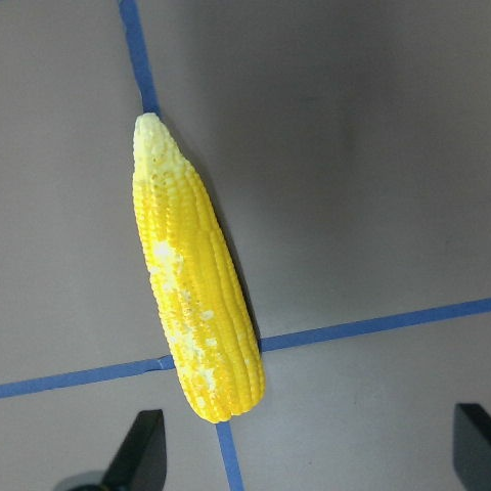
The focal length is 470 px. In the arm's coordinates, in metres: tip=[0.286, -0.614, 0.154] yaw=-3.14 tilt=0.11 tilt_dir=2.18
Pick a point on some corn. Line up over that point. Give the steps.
Corn: pixel (203, 312)
Going straight down, the gripper lands at: (274, 286)
Offset right in the image ≈ -0.043 m
Offset up in the image ≈ -0.001 m
Image right, in the arm's axes = (cos(yaw), sin(yaw)) = (cos(-3.14), sin(-3.14)) = (-1.000, -0.002)
Image up, in the arm's axes = (-sin(yaw), cos(yaw)) = (0.002, -1.000)
Move = offset right × image right + offset up × image up = -0.043 × (-1.000, -0.002) + (-0.001) × (0.002, -1.000) = (0.043, 0.001) m
New position = tip + move = (0.286, -0.614) + (0.043, 0.001) = (0.329, -0.613) m
Length of the move = √(0.043² + 0.001²) = 0.043 m
Lined up before the move (within 0.02 m)? 0.043 ≥ 0.02, so no
